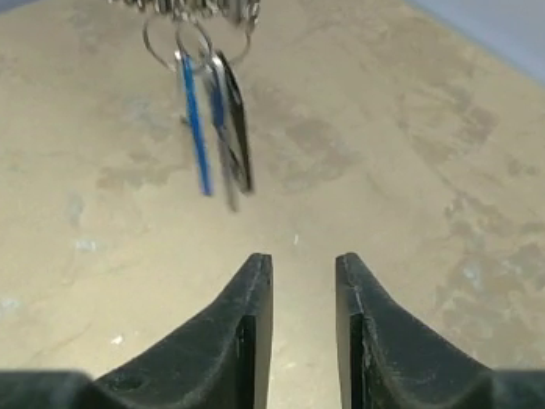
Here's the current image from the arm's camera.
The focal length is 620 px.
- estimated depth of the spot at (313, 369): 16.3 inches
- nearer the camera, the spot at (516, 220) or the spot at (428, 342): the spot at (428, 342)
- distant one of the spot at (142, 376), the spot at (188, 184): the spot at (188, 184)
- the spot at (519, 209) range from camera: 20.0 inches
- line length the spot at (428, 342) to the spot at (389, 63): 22.6 inches
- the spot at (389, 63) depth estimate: 24.8 inches
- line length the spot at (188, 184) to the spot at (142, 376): 17.5 inches
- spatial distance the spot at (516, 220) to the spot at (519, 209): 0.5 inches
